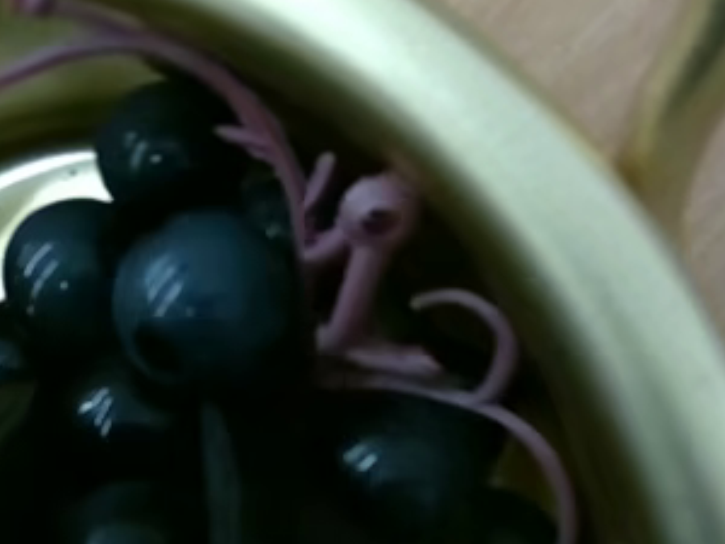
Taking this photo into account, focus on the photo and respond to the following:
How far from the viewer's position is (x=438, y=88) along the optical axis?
78mm

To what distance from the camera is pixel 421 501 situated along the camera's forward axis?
10.7 centimetres

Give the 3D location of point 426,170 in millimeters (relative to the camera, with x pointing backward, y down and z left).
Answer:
(-82, -9, -5)

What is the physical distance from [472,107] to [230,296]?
0.038m

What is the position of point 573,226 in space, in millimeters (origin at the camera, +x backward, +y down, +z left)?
(-77, -4, -16)

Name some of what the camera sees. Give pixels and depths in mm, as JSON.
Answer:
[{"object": "pot", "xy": [470, 136], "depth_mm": 78}]

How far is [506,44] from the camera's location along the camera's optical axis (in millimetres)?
150

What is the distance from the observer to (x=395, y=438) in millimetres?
109

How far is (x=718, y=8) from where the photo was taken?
67 mm

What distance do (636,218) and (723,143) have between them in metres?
0.080

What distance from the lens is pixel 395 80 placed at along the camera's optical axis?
0.259 ft

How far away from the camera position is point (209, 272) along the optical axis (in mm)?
102

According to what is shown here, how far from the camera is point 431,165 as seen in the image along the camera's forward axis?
81mm
